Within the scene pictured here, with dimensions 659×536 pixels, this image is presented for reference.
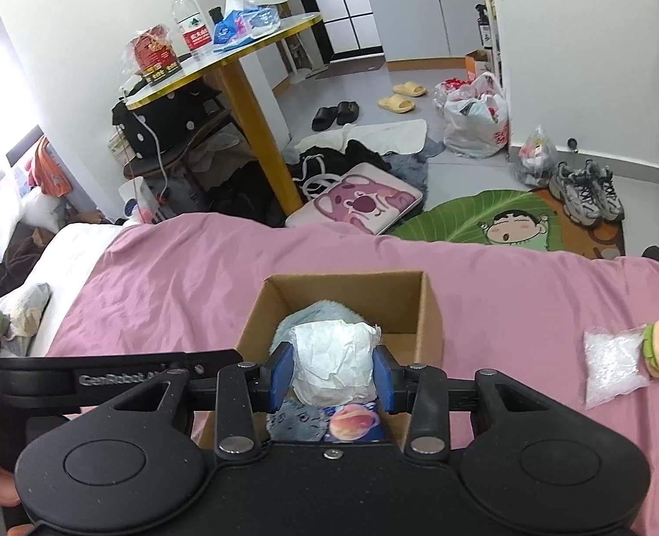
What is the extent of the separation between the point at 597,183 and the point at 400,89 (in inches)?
50.82

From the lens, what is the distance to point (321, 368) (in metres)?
0.126

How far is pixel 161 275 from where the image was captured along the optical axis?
0.514 m

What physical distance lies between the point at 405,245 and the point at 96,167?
56.17 inches

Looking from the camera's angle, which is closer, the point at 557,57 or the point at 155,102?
the point at 557,57

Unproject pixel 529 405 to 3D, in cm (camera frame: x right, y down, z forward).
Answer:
(5.3, 3.6, 6.9)

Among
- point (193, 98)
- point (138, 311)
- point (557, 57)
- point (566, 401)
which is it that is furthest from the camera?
point (193, 98)

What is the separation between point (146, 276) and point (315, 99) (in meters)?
1.981

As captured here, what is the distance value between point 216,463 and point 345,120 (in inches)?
71.48

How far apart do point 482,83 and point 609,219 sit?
72.8cm

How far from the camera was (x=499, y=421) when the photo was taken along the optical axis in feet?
0.199

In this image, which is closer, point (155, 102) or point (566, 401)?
point (566, 401)

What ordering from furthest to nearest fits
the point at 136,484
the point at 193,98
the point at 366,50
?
the point at 366,50 → the point at 193,98 → the point at 136,484

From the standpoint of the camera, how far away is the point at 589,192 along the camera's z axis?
78.7cm

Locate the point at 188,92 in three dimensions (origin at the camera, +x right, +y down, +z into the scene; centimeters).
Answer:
(-56.7, -70.9, 108.7)

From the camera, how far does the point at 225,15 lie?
21.76 inches

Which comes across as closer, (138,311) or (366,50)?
(138,311)

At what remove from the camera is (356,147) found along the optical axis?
1260mm

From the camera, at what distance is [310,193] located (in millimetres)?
1200

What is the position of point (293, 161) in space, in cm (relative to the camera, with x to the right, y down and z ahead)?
(-15.1, -44.6, 131.9)

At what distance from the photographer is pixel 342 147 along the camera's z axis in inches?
57.52

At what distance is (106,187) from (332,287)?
142.8cm

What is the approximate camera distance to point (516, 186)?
1.022 metres
